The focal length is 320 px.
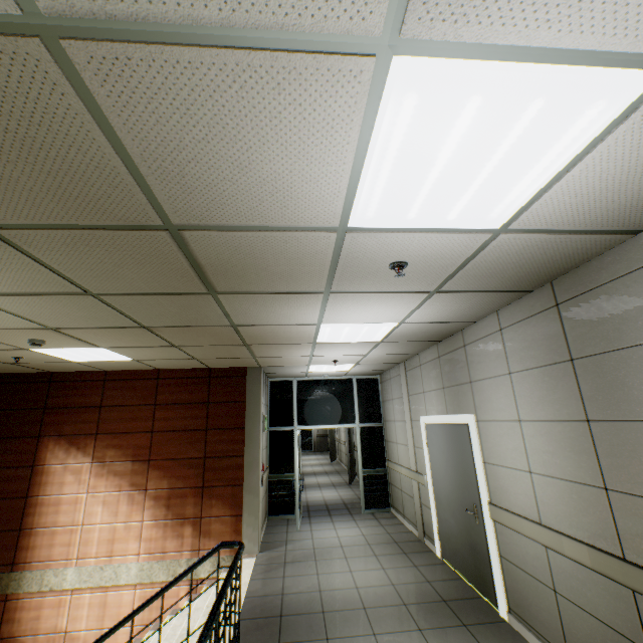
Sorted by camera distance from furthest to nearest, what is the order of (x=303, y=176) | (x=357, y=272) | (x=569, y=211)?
(x=357, y=272) → (x=569, y=211) → (x=303, y=176)

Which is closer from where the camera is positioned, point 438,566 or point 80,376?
point 438,566

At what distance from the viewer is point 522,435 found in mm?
3275

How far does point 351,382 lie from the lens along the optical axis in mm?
8656

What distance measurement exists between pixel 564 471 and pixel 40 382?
8.27m

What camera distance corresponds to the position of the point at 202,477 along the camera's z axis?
595cm

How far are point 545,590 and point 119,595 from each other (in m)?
6.27

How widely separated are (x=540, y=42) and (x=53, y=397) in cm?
810

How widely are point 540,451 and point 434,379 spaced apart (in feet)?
7.56

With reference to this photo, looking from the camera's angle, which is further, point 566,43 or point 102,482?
point 102,482

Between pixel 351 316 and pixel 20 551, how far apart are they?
6.91 metres

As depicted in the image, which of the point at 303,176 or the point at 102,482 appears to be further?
the point at 102,482

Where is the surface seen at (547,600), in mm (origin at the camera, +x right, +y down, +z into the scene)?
(2098, 2593, 2990)

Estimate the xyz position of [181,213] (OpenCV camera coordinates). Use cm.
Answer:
(-76, -58, 173)

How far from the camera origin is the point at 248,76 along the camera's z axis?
41.8 inches

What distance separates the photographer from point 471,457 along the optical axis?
165 inches

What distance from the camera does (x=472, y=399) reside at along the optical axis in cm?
419

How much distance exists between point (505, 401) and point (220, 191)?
139 inches

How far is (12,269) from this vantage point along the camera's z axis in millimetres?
2262

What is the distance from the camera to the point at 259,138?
1294 millimetres

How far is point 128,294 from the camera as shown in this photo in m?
2.78

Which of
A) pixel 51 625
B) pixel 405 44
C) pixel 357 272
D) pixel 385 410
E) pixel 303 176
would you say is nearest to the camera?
pixel 405 44

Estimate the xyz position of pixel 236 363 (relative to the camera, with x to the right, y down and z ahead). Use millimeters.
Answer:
(-1622, 796, 6141)
